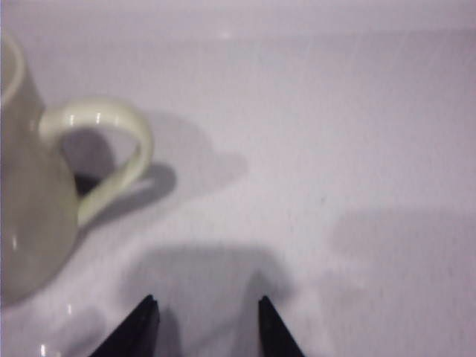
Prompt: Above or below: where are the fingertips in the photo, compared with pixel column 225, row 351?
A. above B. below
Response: A. above

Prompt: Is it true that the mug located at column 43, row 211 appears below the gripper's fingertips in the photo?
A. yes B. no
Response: B. no

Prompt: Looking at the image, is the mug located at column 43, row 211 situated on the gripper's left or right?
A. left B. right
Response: A. left

